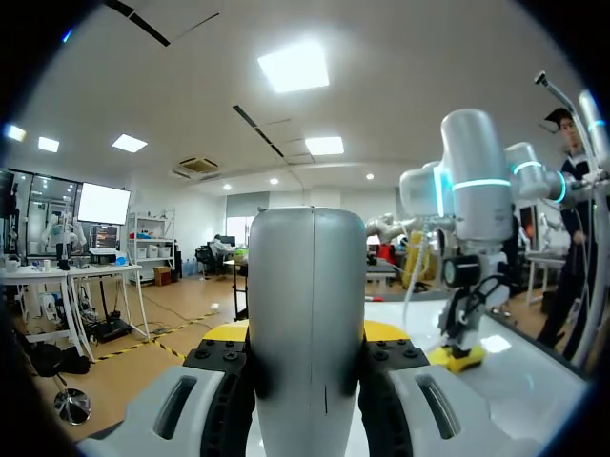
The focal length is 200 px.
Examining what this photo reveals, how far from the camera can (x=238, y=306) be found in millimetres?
2722

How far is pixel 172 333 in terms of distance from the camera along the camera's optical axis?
1579mm

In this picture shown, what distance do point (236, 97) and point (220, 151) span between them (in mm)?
1551

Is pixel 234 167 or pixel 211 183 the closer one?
pixel 234 167

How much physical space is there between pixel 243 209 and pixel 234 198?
475 mm

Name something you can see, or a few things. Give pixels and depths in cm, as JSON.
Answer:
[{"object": "eraser", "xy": [457, 358], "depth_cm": 19.2}, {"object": "silver probe", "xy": [309, 285], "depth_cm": 7.2}]

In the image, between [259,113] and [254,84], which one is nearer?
[254,84]

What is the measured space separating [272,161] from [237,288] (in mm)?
2541

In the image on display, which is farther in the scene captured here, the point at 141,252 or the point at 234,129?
the point at 141,252

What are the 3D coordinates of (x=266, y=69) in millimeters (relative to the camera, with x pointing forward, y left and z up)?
(1372, 405, 1546)

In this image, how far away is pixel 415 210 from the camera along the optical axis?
1.194 ft

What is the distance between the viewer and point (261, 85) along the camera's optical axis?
5.510 feet

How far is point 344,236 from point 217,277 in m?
5.260

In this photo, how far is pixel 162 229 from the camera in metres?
3.892

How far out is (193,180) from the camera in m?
4.402

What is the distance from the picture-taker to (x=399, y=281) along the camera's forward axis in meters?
4.293

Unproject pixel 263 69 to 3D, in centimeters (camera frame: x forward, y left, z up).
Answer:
(135.6, 43.0, 154.8)

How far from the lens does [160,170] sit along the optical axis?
3.473m
